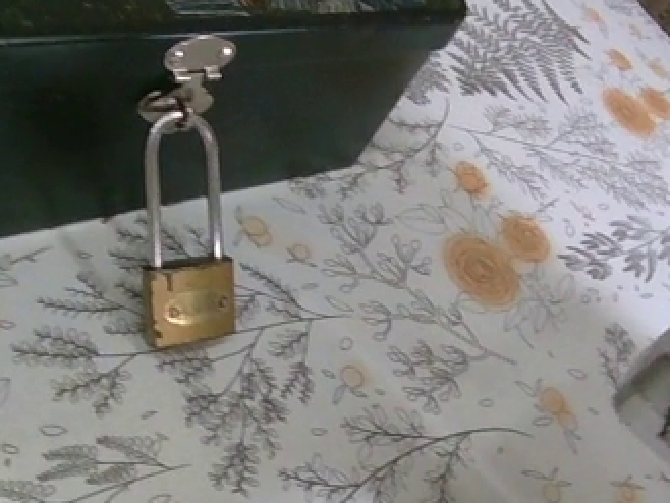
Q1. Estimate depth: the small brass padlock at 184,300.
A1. 9.8 inches from the camera.

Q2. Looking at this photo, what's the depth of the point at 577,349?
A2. The point at 577,349 sits about 13.9 inches away.

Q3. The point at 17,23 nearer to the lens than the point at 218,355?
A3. yes

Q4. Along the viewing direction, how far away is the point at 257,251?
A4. Roughly 11.9 inches from the viewpoint.

